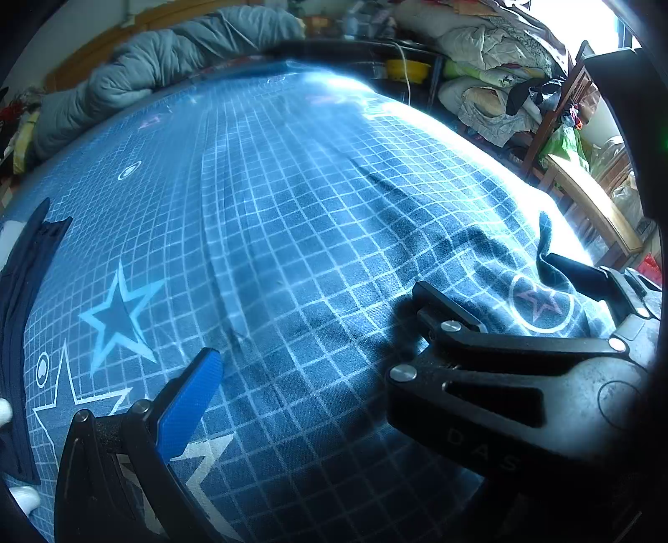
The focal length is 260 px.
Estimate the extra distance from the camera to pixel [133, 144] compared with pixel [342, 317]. 18.4 cm
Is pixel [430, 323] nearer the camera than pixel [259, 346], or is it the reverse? pixel [430, 323]
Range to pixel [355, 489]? 8.1 cm
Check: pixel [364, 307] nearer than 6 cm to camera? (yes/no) no
